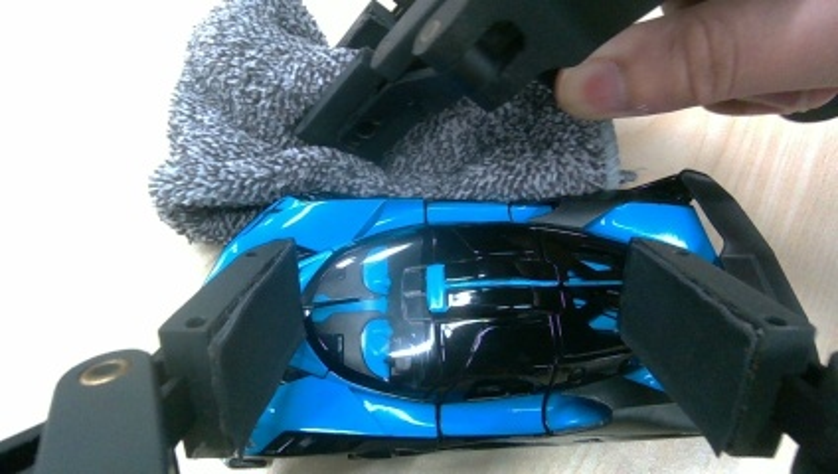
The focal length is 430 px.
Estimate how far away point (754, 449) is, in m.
0.06
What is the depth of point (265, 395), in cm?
7.3
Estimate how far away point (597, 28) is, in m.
0.08
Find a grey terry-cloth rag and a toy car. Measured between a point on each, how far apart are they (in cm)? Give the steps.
Grey terry-cloth rag: pixel (516, 153), depth ≈ 12.3 cm
Toy car: pixel (463, 352), depth ≈ 9.4 cm
Gap across the image ≈ 5.3 cm
Depth gap = 12.3 - 9.4 = 2.9 cm
Straight-line distance = √(gap across the image² + depth gap²) = √(5.3² + 2.9²) = 6.0 cm
